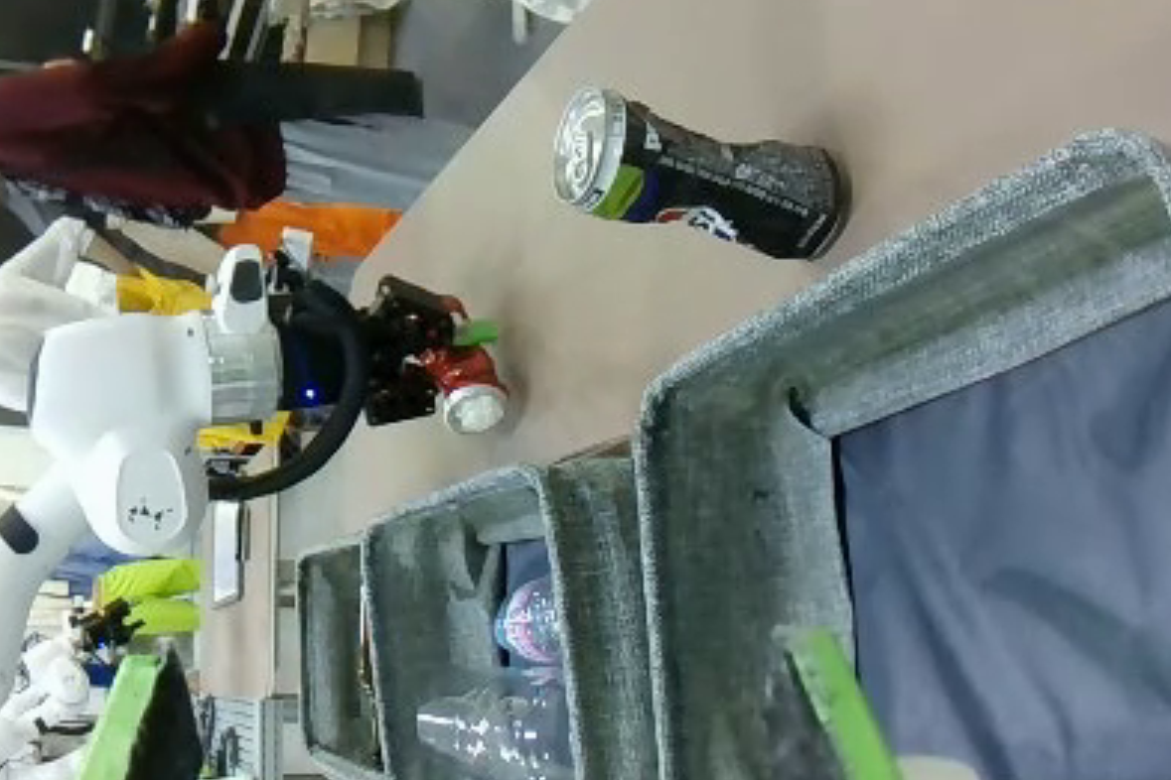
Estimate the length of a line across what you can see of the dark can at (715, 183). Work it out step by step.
Real size ≈ 14.2 cm
Edge pixels: (554, 140), (847, 219)
Size in the image = √((847 − 554)² + (219 − 140)²) = 303 px
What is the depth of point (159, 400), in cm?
71.8
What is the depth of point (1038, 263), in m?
0.333
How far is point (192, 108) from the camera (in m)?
2.149
